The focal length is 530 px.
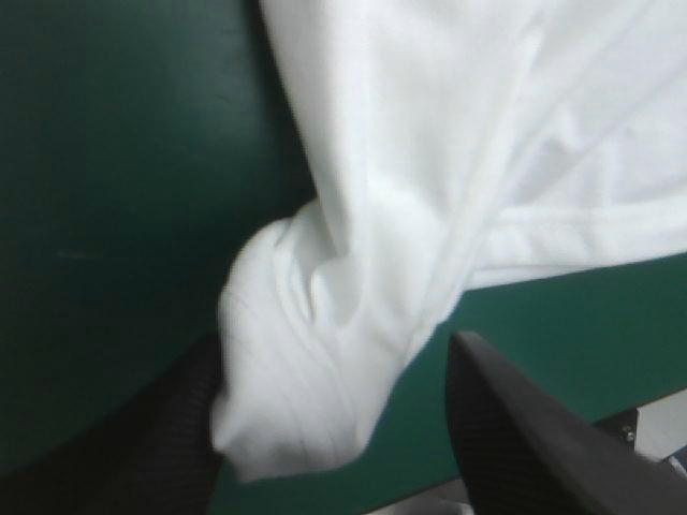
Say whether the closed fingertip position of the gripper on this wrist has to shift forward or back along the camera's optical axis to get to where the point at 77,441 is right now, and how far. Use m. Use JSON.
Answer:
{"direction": "back", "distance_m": 0.045}

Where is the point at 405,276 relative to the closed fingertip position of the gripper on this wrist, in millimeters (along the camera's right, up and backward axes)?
(15, 20, -11)

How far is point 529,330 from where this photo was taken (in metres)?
0.191

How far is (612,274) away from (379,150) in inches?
4.55

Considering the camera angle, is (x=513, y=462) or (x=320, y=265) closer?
(x=513, y=462)

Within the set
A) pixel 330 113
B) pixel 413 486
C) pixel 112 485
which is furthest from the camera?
pixel 413 486

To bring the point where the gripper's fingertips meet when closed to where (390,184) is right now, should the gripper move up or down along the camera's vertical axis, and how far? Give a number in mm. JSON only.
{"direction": "up", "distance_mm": 43}

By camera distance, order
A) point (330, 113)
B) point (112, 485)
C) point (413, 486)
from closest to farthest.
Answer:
point (112, 485) → point (330, 113) → point (413, 486)

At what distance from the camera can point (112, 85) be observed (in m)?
0.117

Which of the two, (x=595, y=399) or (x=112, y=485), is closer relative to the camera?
(x=112, y=485)

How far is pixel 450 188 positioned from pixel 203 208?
6.3 cm

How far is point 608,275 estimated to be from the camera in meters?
0.194

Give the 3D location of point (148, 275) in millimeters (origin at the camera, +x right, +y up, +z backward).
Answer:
(-48, -11, -134)

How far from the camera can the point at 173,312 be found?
0.140 metres

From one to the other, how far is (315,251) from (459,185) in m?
0.043

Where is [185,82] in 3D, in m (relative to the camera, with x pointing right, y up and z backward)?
(-0.035, 0.034, -0.121)

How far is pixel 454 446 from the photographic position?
11.4cm

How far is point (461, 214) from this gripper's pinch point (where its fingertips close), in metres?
0.051

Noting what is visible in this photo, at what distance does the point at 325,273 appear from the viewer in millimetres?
120

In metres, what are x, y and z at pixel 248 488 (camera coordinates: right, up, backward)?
(-0.030, -0.084, -0.174)

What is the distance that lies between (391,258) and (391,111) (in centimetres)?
3.6

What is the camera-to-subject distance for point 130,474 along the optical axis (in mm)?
67

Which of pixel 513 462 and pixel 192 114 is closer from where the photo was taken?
pixel 513 462

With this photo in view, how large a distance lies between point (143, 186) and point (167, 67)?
0.096ft

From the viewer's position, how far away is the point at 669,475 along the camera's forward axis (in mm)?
67

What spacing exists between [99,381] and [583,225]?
14.7 centimetres

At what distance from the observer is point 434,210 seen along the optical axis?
0.137 meters
